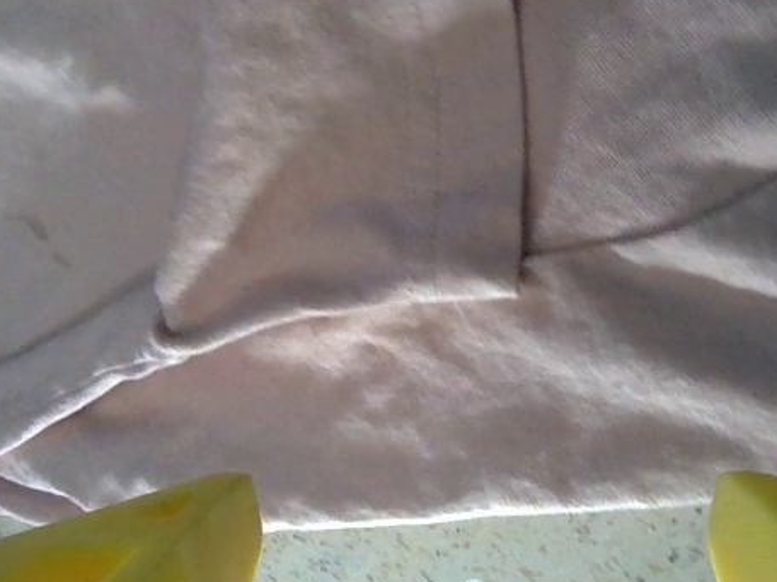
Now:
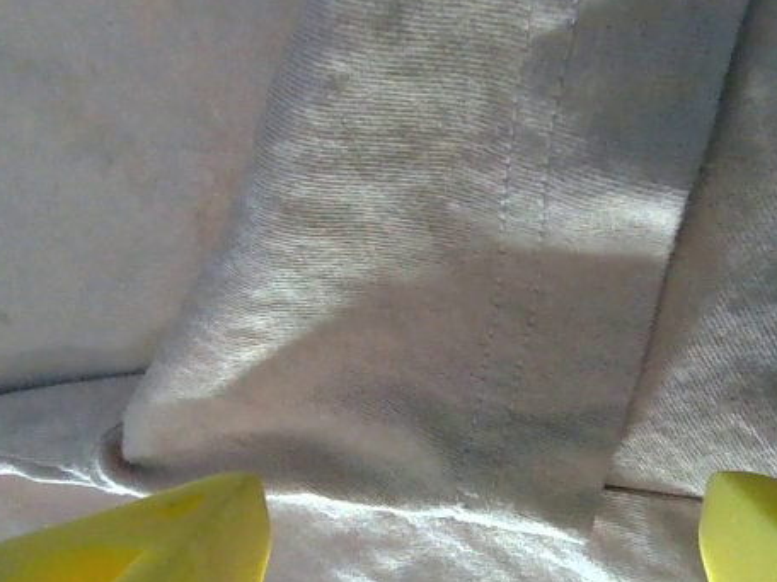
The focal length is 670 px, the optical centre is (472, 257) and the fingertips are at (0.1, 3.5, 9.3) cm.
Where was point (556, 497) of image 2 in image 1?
[482, 253]
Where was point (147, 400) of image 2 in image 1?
[172, 264]
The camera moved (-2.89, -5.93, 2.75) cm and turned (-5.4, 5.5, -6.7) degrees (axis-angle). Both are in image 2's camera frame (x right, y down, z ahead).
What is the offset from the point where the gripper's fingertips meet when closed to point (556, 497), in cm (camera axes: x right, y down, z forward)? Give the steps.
Same point in image 1: (482, 253)
Lens distortion: small
Without the rotation = (482, 253) rotated by (5.4, -5.5, 6.7) degrees = (422, 187)
Shift in y = 187 - 497 = -310 px
Pixels from centre = 187 - 257 = -70 px
Depth = (focal length * move down - pixels from centre * move ahead) / shift = (670 * (-5.93) - (-70) * 2.75) / (-310) = (-3973.1 - (-192.5)) / (-310) = -3780.6 / (-310) = 12.2 cm
Right of the camera = (x - centre x) * depth / focal length = (556 - 472) * 12.2 / 670 = 1.5 cm
Down from the camera = (y - centre y) * depth / focal length = (497 - 257) * 12.2 / 670 = 4.4 cm
From the fingertips = (right, down, depth) - fingertips = (1.5, 4.4, 12.2) - (0.1, 3.5, 9.3) = (1.4, 0.9, 2.9) cm
Between the fingers? no
